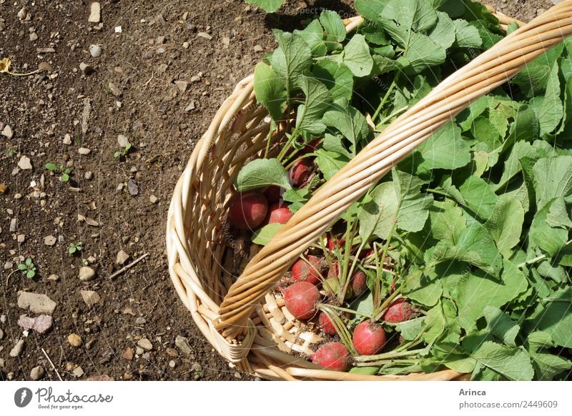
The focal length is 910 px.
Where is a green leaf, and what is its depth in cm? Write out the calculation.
Pixel: (395, 206)
Opposite edges: (360, 229), (422, 182)
Size in pixels = √((422 - 360)² + (229 - 182)²) = 78 px
Physical size ≈ 6.1 cm
Depth = focal length × physical size / size in pixels = 910 × 6.1 / 78 = 71.2 cm
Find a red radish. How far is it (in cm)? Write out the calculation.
Pixel: (247, 210)
Opposite edges: (230, 221), (265, 199)
Size in pixels = √((265 - 230)² + (221 - 199)²) = 41 px
Physical size ≈ 3.6 cm
Depth = focal length × physical size / size in pixels = 910 × 3.6 / 41 = 79.9 cm
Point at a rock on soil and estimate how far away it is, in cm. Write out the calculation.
Pixel: (36, 303)
Opposite edges: (18, 297), (55, 308)
Size in pixels = √((55 - 18)² + (308 - 297)²) = 39 px
Physical size ≈ 3.6 cm
Depth = focal length × physical size / size in pixels = 910 × 3.6 / 39 = 84.0 cm
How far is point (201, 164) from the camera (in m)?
0.754
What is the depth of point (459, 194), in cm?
72.7
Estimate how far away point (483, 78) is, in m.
0.621
